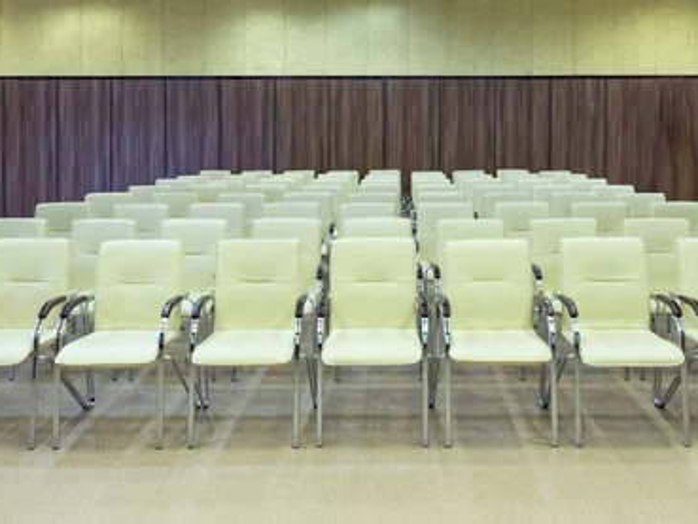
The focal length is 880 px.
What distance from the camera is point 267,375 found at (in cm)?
585

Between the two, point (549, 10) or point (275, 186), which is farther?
point (549, 10)

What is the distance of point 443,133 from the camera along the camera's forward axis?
15.4 m

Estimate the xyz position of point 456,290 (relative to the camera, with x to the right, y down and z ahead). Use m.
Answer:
(0.62, 0.16, 4.99)

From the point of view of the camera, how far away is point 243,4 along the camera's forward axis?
15.2 meters

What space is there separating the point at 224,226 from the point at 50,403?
1.75 meters

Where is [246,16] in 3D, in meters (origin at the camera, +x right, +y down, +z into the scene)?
(-1.75, -4.23, 15.19)

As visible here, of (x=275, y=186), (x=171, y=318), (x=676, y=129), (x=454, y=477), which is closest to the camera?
(x=454, y=477)

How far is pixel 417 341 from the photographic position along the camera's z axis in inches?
184

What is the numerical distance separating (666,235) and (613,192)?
3423mm

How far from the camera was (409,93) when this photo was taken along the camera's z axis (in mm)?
15335

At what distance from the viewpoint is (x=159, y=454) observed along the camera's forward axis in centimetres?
433

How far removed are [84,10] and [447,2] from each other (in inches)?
246

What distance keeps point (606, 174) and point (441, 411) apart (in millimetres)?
11208

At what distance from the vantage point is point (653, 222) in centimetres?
614

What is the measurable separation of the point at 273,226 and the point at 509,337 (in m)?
2.11

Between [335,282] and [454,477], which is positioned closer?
[454,477]

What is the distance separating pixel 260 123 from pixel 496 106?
415 cm

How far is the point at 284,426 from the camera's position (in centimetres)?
477

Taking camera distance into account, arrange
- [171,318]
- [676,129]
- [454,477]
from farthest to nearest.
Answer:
1. [676,129]
2. [171,318]
3. [454,477]

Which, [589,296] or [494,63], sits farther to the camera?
[494,63]

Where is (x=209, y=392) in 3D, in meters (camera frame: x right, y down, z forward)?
(-0.86, 0.81, 5.46)

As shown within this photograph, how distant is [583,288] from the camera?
4986mm
